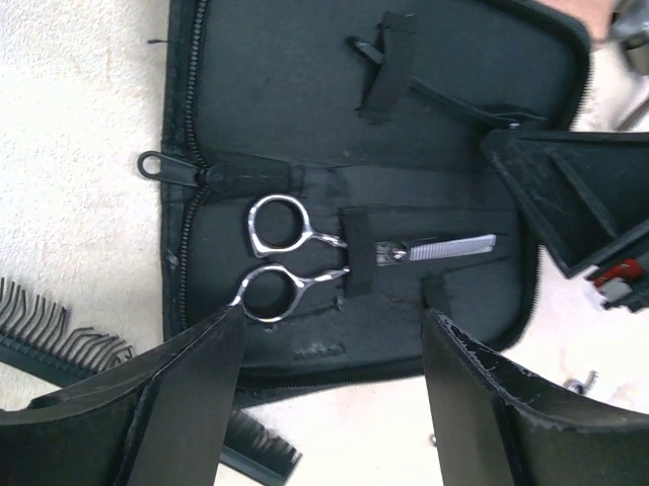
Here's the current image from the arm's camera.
What is the Euclidean distance between the black comb at pixel (9,313) and the point at (460,347)? Use mm. Just the number. -> 148
please estimate depth for the point at (393,26)
Use mm. Just the number. -> 173
Say the depth of the black comb at pixel (9,313). Use mm. Just the number. -> 153
